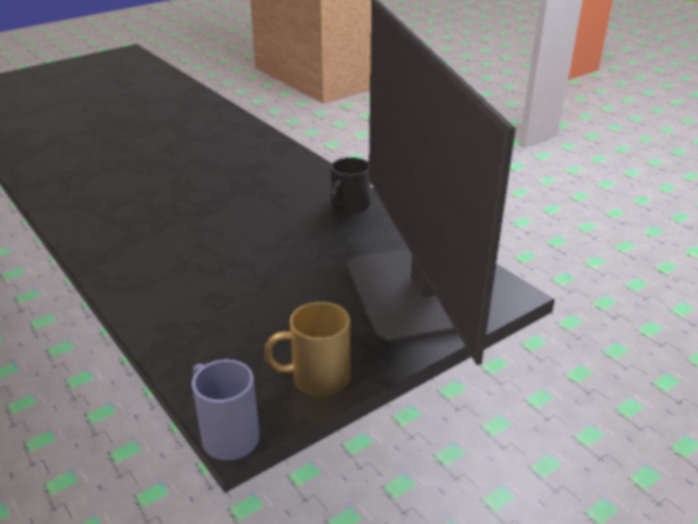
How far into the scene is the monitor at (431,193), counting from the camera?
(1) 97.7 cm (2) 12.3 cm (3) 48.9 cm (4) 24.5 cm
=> 1
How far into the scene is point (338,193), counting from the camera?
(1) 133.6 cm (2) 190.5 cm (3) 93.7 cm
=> 1
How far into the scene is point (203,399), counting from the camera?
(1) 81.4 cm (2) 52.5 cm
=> 1
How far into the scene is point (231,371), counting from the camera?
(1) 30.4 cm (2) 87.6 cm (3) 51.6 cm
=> 2
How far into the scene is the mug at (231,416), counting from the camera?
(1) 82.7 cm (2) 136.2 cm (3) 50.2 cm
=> 1
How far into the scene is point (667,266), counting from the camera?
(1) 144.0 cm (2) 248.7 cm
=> 2
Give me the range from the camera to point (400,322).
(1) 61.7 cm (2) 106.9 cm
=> 2
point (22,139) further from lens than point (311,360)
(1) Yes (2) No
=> 1
